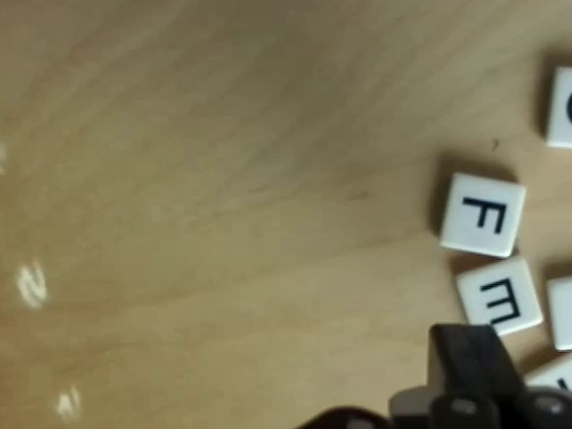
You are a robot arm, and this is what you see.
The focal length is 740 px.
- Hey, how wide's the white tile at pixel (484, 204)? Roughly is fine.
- Around 2 cm across.
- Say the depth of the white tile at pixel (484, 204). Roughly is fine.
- 19 cm from the camera.
